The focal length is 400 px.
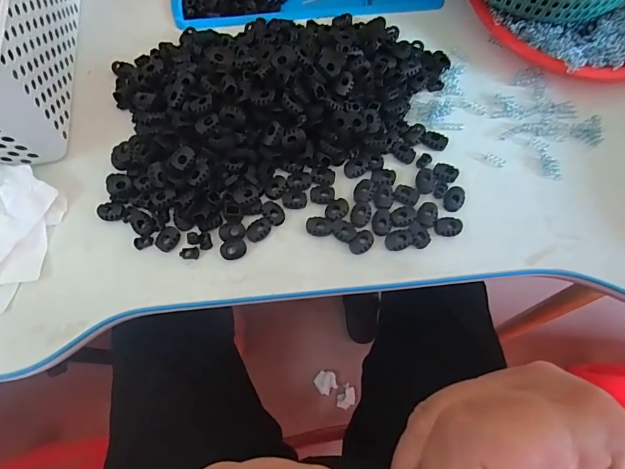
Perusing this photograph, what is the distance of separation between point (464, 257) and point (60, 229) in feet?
1.150

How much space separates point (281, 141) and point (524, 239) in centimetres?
22.9

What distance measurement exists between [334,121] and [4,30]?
0.255 metres

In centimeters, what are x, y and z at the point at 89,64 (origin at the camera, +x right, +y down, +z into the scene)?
(-23.5, -17.9, 41.5)

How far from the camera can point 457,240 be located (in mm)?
339

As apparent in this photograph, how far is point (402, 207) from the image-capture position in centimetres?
34.5

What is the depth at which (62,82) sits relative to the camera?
0.371 m

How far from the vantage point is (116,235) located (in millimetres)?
338

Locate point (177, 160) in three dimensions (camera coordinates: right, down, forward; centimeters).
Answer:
(-11.3, -6.2, 33.1)

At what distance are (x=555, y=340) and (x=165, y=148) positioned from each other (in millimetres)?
1033

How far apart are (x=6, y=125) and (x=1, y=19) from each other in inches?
2.92

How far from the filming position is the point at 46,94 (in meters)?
0.339

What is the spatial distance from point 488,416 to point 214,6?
18.74 inches

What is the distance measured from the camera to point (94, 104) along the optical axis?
1.270ft

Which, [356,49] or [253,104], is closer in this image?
[253,104]

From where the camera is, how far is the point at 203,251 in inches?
13.22

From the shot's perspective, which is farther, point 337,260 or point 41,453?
point 41,453

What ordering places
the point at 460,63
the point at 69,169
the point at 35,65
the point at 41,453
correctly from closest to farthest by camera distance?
the point at 35,65 → the point at 69,169 → the point at 460,63 → the point at 41,453

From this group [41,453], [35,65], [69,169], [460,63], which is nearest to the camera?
[35,65]

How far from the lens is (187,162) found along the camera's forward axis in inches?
13.17

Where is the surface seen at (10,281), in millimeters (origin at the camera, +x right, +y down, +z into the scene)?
(-251, 39, 329)

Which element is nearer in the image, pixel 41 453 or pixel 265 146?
pixel 265 146

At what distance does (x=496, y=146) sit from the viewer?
0.377 m
